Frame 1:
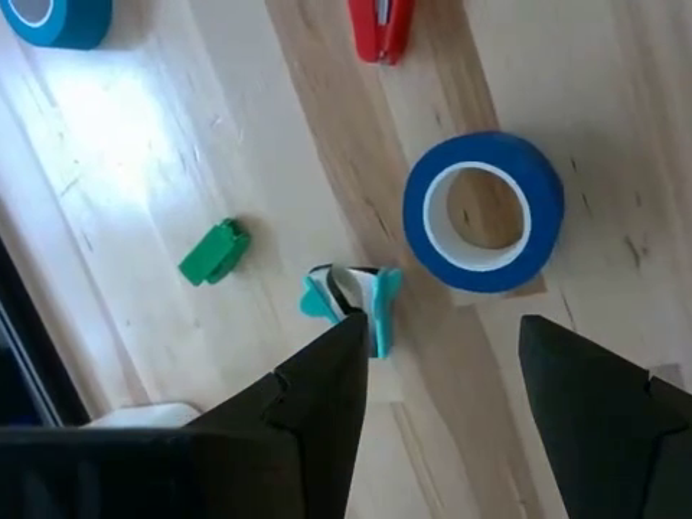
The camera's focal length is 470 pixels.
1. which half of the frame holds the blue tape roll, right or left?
right
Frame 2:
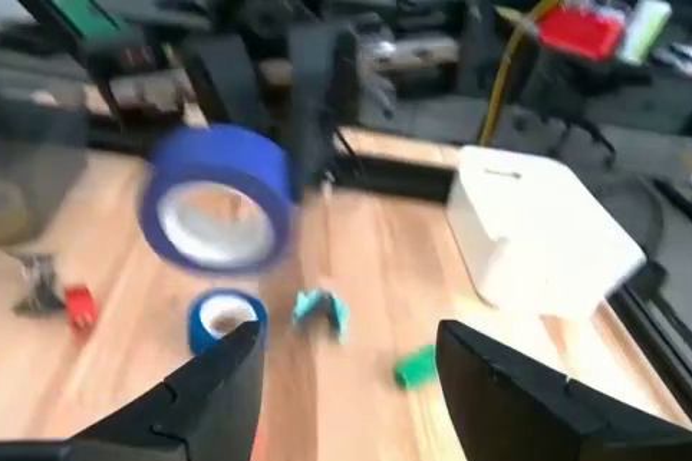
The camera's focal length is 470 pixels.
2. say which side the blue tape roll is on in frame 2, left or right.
left
